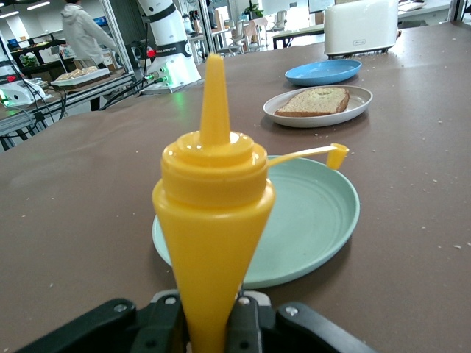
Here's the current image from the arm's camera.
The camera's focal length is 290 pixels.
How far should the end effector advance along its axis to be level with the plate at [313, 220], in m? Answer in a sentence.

The forward distance from the fingertips along the approach axis to the plate at [313, 220] is 0.108 meters.

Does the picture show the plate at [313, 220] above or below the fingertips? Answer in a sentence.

In the picture, the plate at [313, 220] is above the fingertips.

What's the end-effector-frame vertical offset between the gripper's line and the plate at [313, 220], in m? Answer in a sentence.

To bring the jaws onto the plate at [313, 220] vertically in the wrist view, the gripper should travel 0.007 meters up.

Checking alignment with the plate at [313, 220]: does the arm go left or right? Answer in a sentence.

Compared with the jaws, the plate at [313, 220] is off to the right.

